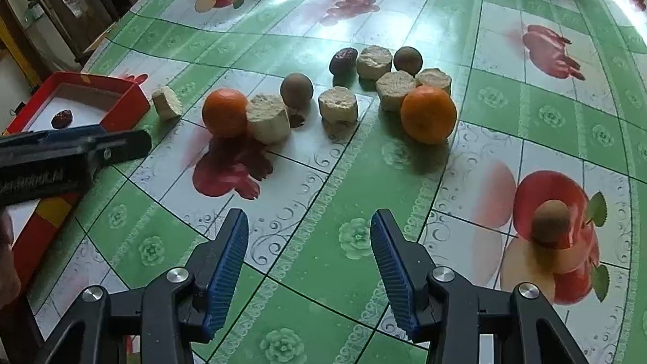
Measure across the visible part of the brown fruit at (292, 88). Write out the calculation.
Actual size ≈ 2.3 cm
Edges: (281, 83), (310, 98)
Size in the image = √((310 − 281)² + (98 − 83)²) = 33 px
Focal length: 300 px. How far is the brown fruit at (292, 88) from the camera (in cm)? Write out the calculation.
Distance = focal length × actual size ÷ size in the image = 300 × 2.3 ÷ 33 = 20.9 cm
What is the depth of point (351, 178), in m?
0.171
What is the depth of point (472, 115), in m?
0.179
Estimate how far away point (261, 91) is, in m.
0.239
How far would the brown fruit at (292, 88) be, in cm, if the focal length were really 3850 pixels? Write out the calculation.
Distance = focal length × actual size ÷ size in the image = 3850 × 2.3 ÷ 33 = 268.3 cm
